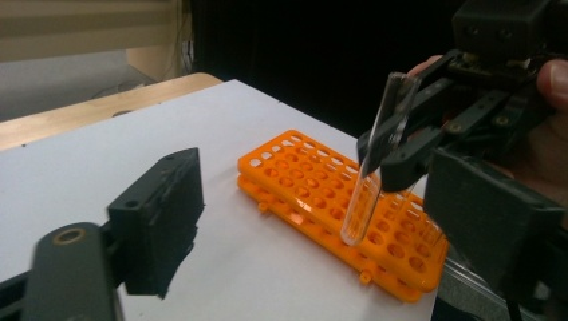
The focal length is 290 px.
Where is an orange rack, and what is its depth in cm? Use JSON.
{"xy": [299, 177], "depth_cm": 35.7}
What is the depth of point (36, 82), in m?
1.694
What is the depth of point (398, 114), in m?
0.150
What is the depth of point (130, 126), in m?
0.443
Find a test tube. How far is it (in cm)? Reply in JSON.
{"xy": [403, 83], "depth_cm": 14.4}
